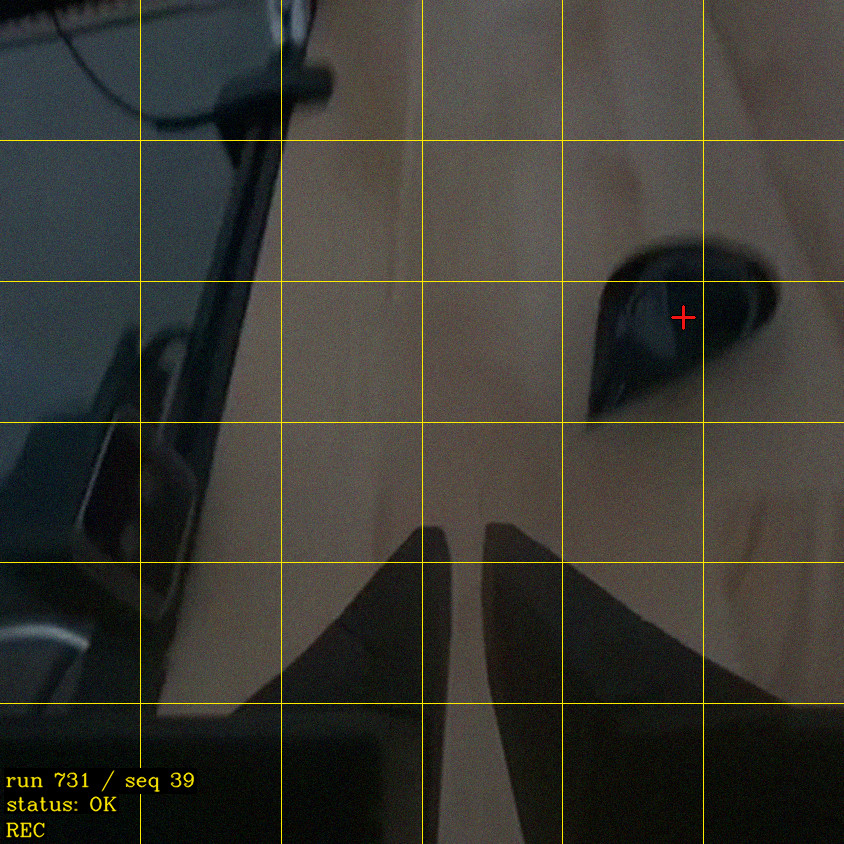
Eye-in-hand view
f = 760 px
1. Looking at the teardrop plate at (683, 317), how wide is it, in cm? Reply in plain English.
Just about 6.0 cm.
